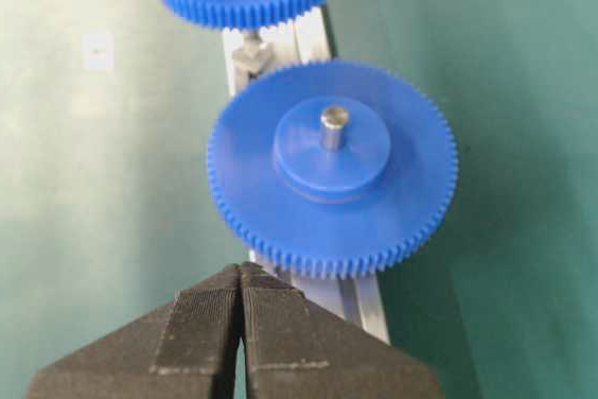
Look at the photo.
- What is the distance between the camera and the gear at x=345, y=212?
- It's roughly 31.4 centimetres from the lens.
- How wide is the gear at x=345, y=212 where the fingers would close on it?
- I'd put it at 11.7 centimetres.
